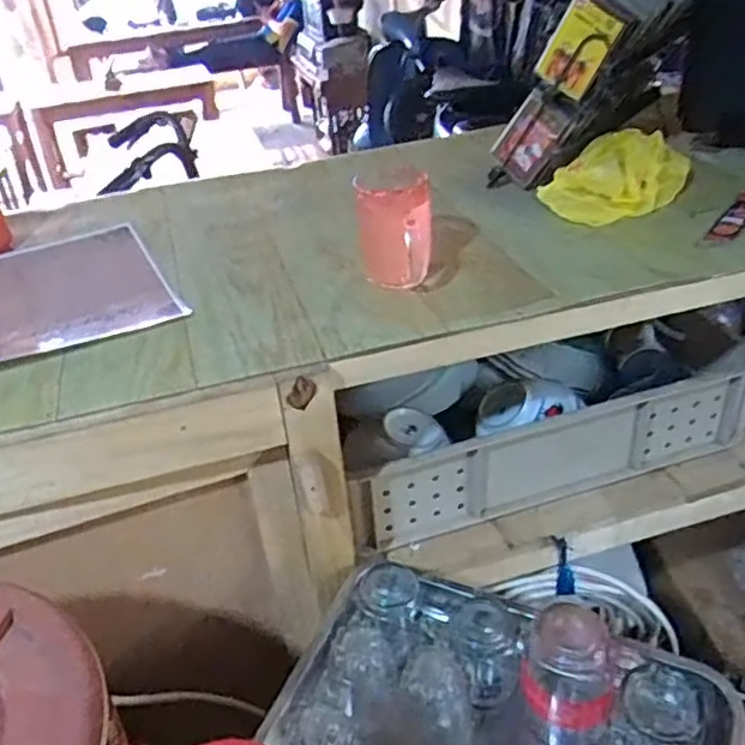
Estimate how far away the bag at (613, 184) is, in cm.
92.1
